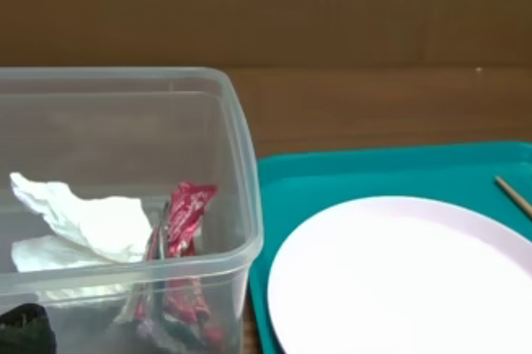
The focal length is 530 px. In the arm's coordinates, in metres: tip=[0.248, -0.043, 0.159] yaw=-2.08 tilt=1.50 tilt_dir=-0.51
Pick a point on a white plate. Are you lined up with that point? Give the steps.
White plate: at (423, 307)
Where the gripper would land if lowered vertically: below the image
Error right in the image ≈ 0.083 m
Error up in the image ≈ 0.157 m
Image right, in the arm's axes = (cos(yaw), sin(yaw)) = (cos(-2.08), sin(-2.08)) = (-0.487, -0.873)
Image up, in the arm's axes = (-sin(yaw), cos(yaw)) = (0.873, -0.487)
Move = error right × image right + error up × image up = 0.083 × (-0.487, -0.873) + 0.157 × (0.873, -0.487) = (0.097, -0.149) m
Goal = tip + move = (0.248, -0.043) + (0.097, -0.149) = (0.345, -0.192) m
Distance to move = √(0.097² + (-0.149)²) = 0.178 m
Lined up (within 0.02 m)? 0.178 ≥ 0.02, so no
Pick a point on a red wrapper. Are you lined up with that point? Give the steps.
Red wrapper: at (178, 243)
Where the gripper would land if lowered vertically: below the image
Error right in the image ≈ -0.062 m
Error up in the image ≈ 0.161 m
Image right, in the arm's axes = (cos(yaw), sin(yaw)) = (cos(-2.08), sin(-2.08)) = (-0.487, -0.873)
Image up, in the arm's axes = (-sin(yaw), cos(yaw)) = (0.873, -0.487)
Move = error right × image right + error up × image up = -0.062 × (-0.487, -0.873) + 0.161 × (0.873, -0.487) = (0.171, -0.024) m
Goal = tip + move = (0.248, -0.043) + (0.171, -0.024) = (0.419, -0.067) m
Distance to move = √(0.171² + (-0.024)²) = 0.173 m
Lined up (within 0.02 m)? 0.173 ≥ 0.02, so no
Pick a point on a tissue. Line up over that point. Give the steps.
Tissue: at (88, 222)
Where the gripper would land if lowered vertically: below the image
Error right in the image ≈ -0.112 m
Error up in the image ≈ 0.165 m
Image right, in the arm's axes = (cos(yaw), sin(yaw)) = (cos(-2.08), sin(-2.08)) = (-0.487, -0.873)
Image up, in the arm's axes = (-sin(yaw), cos(yaw)) = (0.873, -0.487)
Move = error right × image right + error up × image up = -0.112 × (-0.487, -0.873) + 0.165 × (0.873, -0.487) = (0.199, 0.017) m
Goal = tip + move = (0.248, -0.043) + (0.199, 0.017) = (0.447, -0.026) m
Distance to move = √(0.199² + 0.017²) = 0.200 m
Lined up before moving (within 0.02 m)? 0.200 ≥ 0.02, so no
